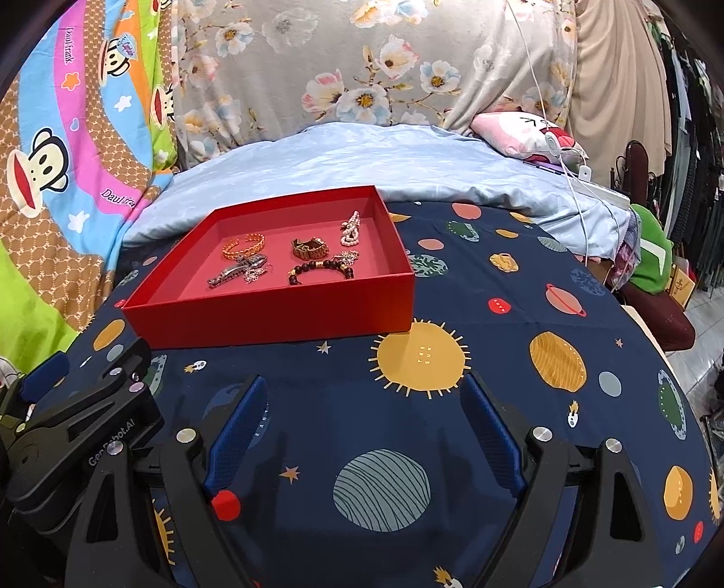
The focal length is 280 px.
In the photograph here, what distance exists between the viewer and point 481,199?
0.420m

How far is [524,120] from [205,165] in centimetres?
117.6

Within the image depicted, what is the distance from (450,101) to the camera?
90.7 centimetres

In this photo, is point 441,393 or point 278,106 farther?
point 278,106

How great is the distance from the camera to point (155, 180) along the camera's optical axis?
23.58 inches

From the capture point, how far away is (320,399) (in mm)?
170

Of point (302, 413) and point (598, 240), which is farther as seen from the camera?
point (598, 240)

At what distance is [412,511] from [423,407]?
6.5 centimetres

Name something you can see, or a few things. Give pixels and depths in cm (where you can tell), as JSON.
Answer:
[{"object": "dark bead bracelet", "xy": [319, 269]}, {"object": "floral cover", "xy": [362, 59]}, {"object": "pink pillow", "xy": [521, 131], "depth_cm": 72.0}, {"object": "gold chain bangle", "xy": [243, 245]}, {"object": "silver watch band", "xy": [235, 270]}, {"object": "shallow red box", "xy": [272, 319], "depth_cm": 19.0}]

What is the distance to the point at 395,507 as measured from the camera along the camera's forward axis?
113 mm

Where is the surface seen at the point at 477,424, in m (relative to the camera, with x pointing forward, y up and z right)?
(0.093, -0.046, 0.043)

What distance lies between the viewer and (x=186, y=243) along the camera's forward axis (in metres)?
0.285

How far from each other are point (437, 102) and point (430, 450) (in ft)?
4.065

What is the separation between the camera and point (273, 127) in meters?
0.976

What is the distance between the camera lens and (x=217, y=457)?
64mm

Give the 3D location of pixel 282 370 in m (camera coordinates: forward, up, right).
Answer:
(0.188, -0.046, -0.057)

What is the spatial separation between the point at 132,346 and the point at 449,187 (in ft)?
1.495

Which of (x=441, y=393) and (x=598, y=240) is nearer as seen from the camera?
(x=441, y=393)
